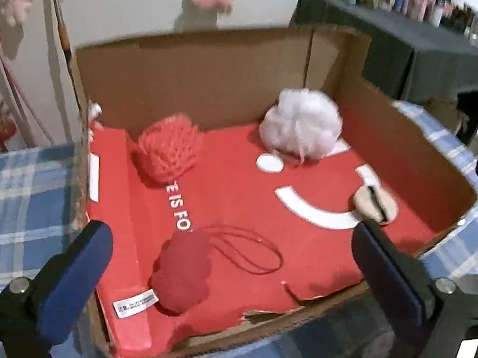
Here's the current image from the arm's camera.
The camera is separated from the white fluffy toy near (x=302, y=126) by 13.5 in.
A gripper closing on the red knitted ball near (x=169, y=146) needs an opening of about 3.0 in.
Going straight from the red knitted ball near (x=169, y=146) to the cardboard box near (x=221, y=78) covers 4.2 in.
